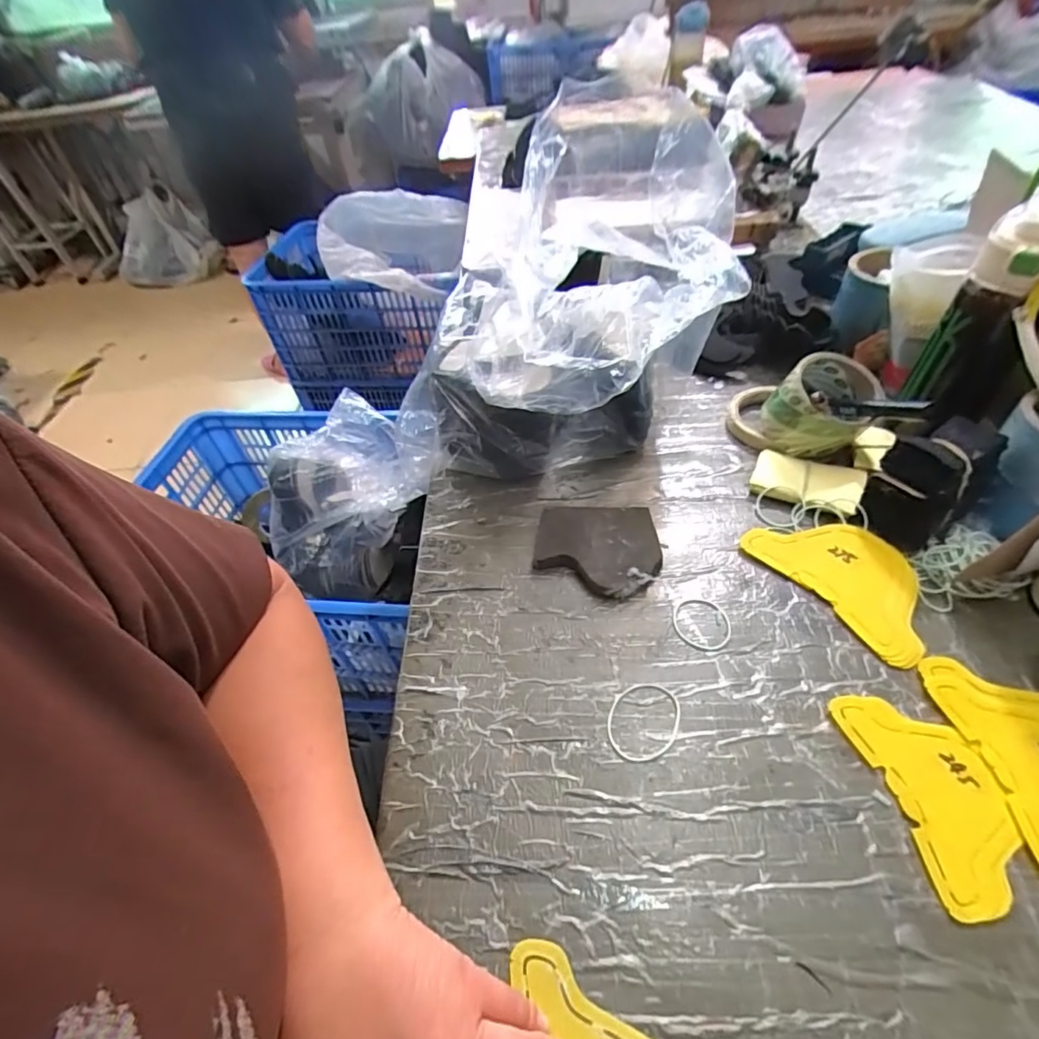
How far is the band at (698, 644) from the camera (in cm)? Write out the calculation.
Edges: (672, 625), (731, 625)
Real span ≈ 4.8 cm
Span in the image = 731 − 672 = 59 px
Focal length ≈ 540 px
Distance from the camera = focal length × real span / span in the image = 540 × 4.8 / 59 = 43.9 cm
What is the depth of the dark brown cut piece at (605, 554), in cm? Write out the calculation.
Edges: (533, 553), (662, 553)
Real span ≈ 11.5 cm
Span in the image = 662 − 533 = 129 px
Distance from the camera = focal length × real span / span in the image = 540 × 11.5 / 129 = 48.1 cm
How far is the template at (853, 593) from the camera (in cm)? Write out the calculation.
Edges: (747, 531), (918, 664)
Real span ≈ 18.3 cm
Span in the image = √((918 − 747)² + (664 − 531)²) = 217 px
Distance from the camera = focal length × real span / span in the image = 540 × 18.3 / 217 = 45.5 cm
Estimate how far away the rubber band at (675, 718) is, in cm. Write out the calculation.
Edges: (643, 683), (643, 764)
Real span ≈ 5.8 cm
Span in the image = 764 − 683 = 81 px
Distance from the camera = focal length × real span / span in the image = 540 × 5.8 / 81 = 38.7 cm
